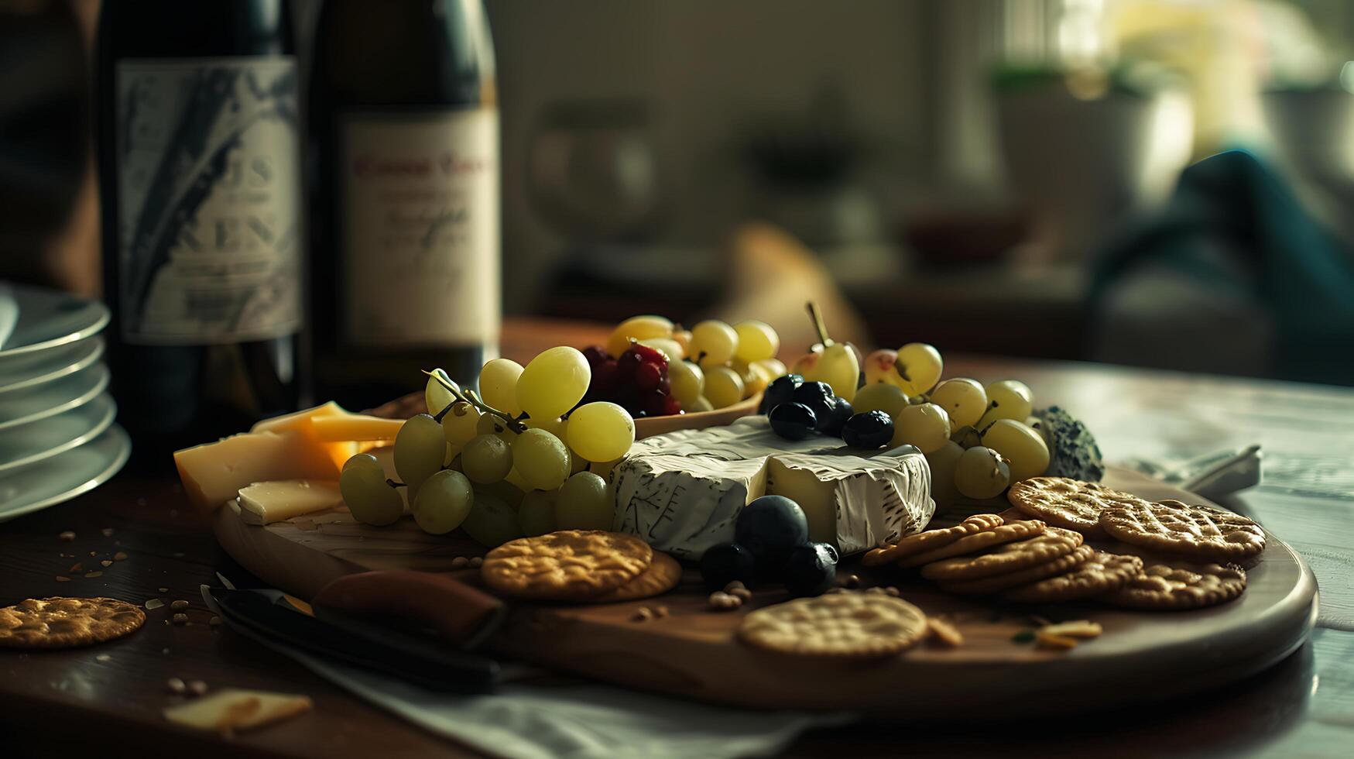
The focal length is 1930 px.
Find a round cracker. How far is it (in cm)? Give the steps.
Pixel: (836, 626)
Endpoints: (738, 629), (925, 623)
Apparent size = sqrt((925 - 738)^2 + (629 - 623)^2) = 187 px
Real size: about 6.0 cm
Distance from the camera = focal length * real size / apparent size = 1930 * 6.0 / 187 = 61.9 cm
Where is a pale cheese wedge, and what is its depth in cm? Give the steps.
Pixel: (249, 465)
Endpoints: (179, 476), (328, 453)
Apparent size = sqrt((328 - 179)^2 + (476 - 453)^2) = 151 px
Real size: about 6.1 cm
Distance from the camera = focal length * real size / apparent size = 1930 * 6.1 / 151 = 78.0 cm
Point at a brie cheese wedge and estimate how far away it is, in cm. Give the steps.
Pixel: (759, 465)
Endpoints: (612, 482), (929, 489)
Apparent size = sqrt((929 - 612)^2 + (489 - 482)^2) = 317 px
Real size: about 11.6 cm
Distance from the camera = focal length * real size / apparent size = 1930 * 11.6 / 317 = 70.6 cm
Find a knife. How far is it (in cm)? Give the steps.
Pixel: (354, 640)
Endpoints: (202, 594), (497, 683)
Apparent size = sqrt((497 - 202)^2 + (683 - 594)^2) = 308 px
Real size: about 10.2 cm
Distance from the camera = focal length * real size / apparent size = 1930 * 10.2 / 308 = 63.9 cm
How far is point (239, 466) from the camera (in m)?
0.776
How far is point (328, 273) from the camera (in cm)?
96.8
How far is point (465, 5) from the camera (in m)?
1.027
